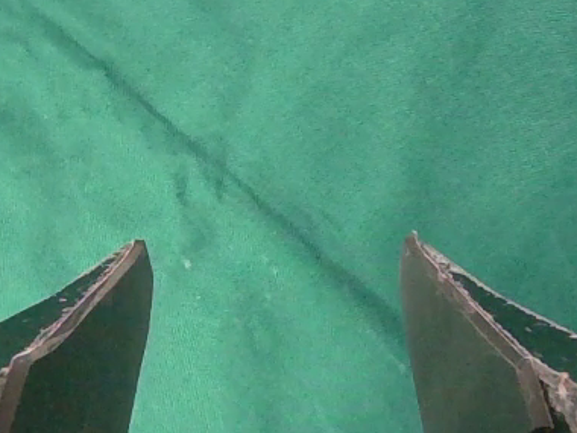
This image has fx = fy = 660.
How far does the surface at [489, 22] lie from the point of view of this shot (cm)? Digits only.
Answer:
19.8
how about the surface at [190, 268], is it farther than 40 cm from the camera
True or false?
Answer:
false
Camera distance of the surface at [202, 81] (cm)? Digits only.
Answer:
22.6
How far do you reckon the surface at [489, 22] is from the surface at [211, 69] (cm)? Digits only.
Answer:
9.2
